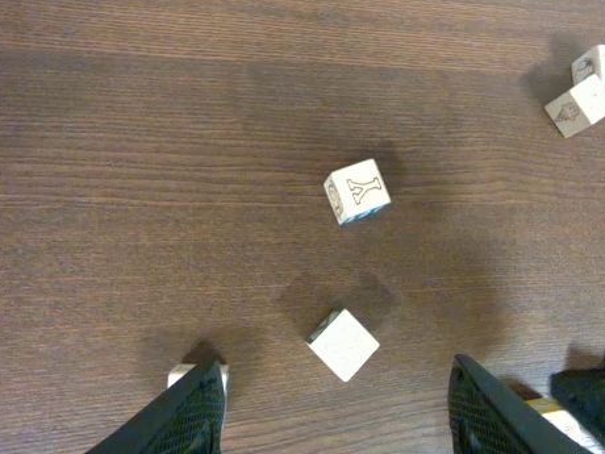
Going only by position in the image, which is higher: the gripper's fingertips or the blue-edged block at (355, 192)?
the blue-edged block at (355, 192)
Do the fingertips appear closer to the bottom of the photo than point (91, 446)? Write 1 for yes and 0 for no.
0
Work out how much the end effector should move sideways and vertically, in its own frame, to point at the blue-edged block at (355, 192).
0.4in right, then 1.0in down
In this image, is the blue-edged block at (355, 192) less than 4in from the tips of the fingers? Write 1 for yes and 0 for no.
0
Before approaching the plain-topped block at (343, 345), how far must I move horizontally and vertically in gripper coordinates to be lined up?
0.1in right, then 3.9in down
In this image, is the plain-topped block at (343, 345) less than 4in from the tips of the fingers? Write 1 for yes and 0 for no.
0
